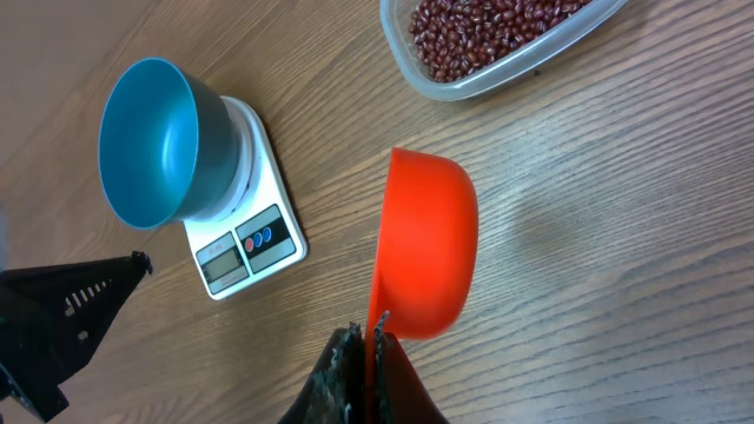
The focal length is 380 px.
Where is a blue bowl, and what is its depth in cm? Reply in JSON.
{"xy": [169, 145], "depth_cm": 44.2}
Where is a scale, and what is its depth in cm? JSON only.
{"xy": [247, 243], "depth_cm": 41.4}
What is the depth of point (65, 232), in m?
0.648
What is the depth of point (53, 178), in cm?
67.5
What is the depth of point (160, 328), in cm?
51.5
